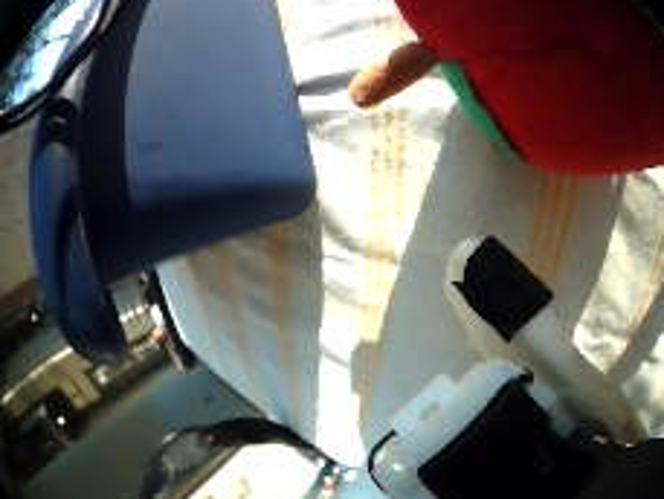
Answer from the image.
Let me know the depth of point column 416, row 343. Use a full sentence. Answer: The distance between the lens and point column 416, row 343 is 9.8 centimeters.
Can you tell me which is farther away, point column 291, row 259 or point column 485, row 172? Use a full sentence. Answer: Seen from the camera, of point column 291, row 259 and point column 485, row 172 the further one is point column 291, row 259.
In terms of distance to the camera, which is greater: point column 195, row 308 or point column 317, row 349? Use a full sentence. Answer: Of point column 195, row 308 and point column 317, row 349, the one farther from the camera is point column 195, row 308.
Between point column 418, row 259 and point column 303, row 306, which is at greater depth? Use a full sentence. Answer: Of point column 418, row 259 and point column 303, row 306, the one with the larger depth is point column 303, row 306.
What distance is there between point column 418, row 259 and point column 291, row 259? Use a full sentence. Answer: The straight-line distance between point column 418, row 259 and point column 291, row 259 is 7.3 centimeters.
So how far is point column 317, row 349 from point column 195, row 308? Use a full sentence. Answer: The distance separating point column 317, row 349 and point column 195, row 308 is roughly 20.4 centimeters.
